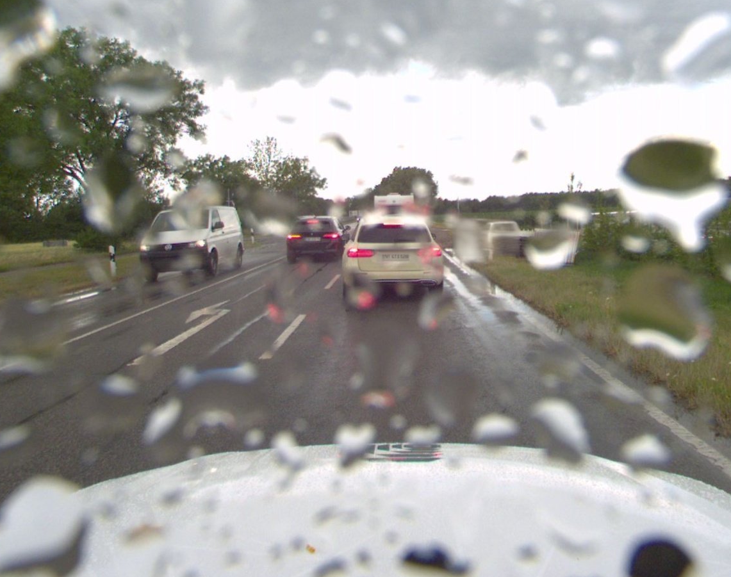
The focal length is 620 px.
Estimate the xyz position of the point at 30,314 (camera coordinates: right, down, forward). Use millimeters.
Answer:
(-5893, 409, 11283)

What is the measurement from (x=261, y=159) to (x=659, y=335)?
74512mm

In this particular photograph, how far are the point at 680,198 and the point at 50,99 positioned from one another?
2954cm

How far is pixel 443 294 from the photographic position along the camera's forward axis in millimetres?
10919

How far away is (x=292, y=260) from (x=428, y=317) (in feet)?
36.9

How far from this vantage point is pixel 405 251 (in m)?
10.6

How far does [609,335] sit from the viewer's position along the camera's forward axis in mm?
6965

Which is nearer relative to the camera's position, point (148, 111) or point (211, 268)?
point (211, 268)

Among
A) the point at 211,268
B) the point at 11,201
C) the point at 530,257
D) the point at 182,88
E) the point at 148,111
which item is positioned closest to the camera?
the point at 211,268

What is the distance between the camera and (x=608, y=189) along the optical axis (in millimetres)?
20710

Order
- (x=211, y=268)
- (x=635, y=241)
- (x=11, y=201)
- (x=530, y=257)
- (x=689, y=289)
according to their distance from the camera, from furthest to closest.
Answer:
(x=11, y=201), (x=530, y=257), (x=635, y=241), (x=211, y=268), (x=689, y=289)

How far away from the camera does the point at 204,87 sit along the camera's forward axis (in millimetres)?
35533

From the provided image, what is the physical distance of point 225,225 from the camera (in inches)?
707

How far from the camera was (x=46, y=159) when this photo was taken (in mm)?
25260

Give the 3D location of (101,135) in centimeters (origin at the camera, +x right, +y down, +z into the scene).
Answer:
(-1302, -753, 3038)

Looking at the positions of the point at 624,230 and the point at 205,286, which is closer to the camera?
the point at 205,286

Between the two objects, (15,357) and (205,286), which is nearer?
(15,357)

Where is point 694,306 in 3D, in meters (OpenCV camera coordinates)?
(5.66, 0.27, 10.62)

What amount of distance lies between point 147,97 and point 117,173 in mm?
4580

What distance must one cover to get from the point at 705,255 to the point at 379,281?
8.74 metres

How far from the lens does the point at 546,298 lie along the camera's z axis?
985 centimetres

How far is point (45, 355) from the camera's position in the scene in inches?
291

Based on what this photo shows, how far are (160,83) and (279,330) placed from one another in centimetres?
2992
